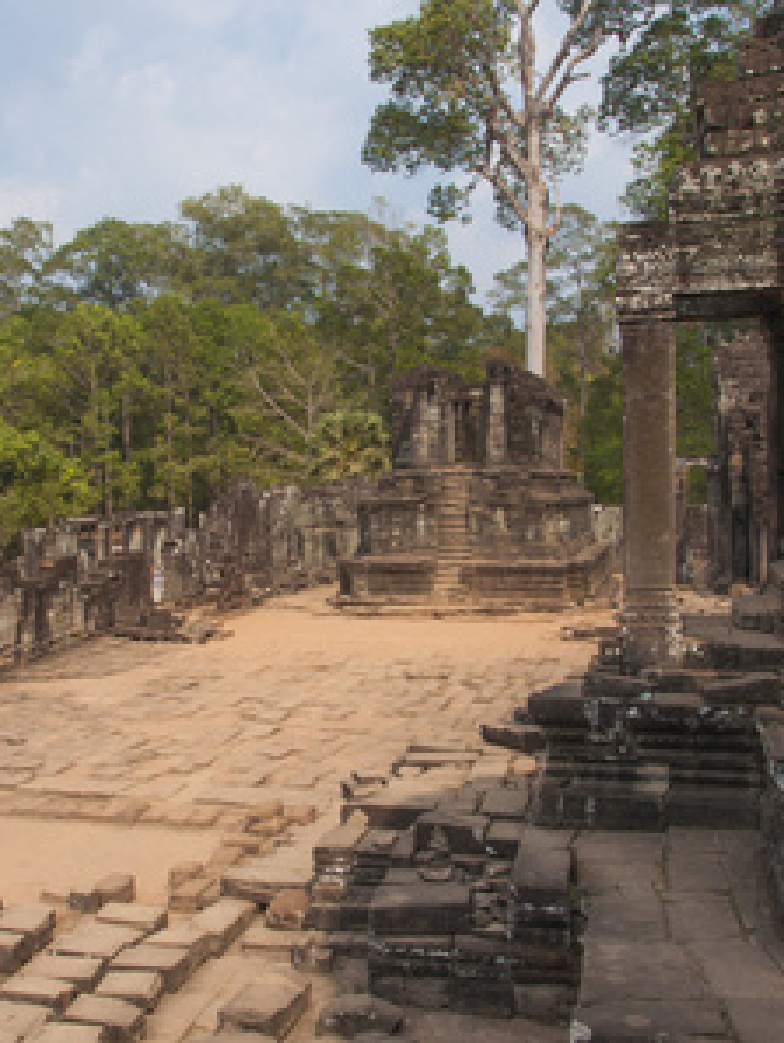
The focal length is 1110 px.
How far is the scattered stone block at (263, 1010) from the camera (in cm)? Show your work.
Opposite edges: (221, 1006), (307, 1006)
True size ≈ 34.9 cm
Size in pixels = 307 − 221 = 86 px
Depth = focal length × true size / size in pixels = 1110 × 34.9 / 86 = 450.5 cm
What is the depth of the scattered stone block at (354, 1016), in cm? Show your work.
Opposite edges: (316, 1024), (403, 1018)
True size ≈ 34.9 cm
Size in pixels = √((403 − 316)² + (1024 − 1018)²) = 87 px
Depth = focal length × true size / size in pixels = 1110 × 34.9 / 87 = 445.3 cm
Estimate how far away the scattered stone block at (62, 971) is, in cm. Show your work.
Opposite edges: (24, 968), (101, 975)
True size ≈ 35.2 cm
Size in pixels = √((101 − 24)² + (975 − 968)²) = 77 px
Depth = focal length × true size / size in pixels = 1110 × 35.2 / 77 = 507.4 cm
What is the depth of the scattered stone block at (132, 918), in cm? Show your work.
Opposite edges: (98, 911), (167, 922)
True size ≈ 35.9 cm
Size in pixels = √((167 − 98)² + (922 − 911)²) = 70 px
Depth = focal length × true size / size in pixels = 1110 × 35.9 / 70 = 569.3 cm
